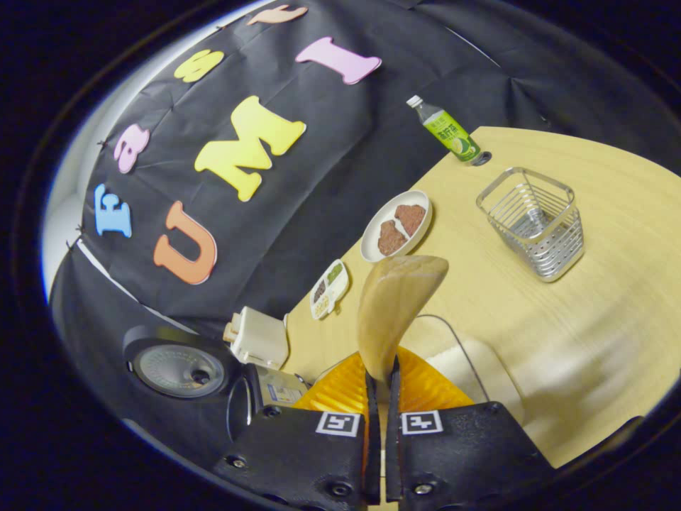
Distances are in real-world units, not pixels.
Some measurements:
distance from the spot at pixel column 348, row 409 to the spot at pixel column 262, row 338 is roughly 589 mm
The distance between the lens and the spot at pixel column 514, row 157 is 292 mm.
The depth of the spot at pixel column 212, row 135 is 590 mm.
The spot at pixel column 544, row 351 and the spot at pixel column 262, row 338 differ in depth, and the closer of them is the spot at pixel column 544, row 351.
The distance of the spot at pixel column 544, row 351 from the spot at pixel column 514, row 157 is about 381 mm.
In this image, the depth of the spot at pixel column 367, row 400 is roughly 77 mm.
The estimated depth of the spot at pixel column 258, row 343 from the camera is 563 mm.
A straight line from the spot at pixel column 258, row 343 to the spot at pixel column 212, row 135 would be 773 mm long.
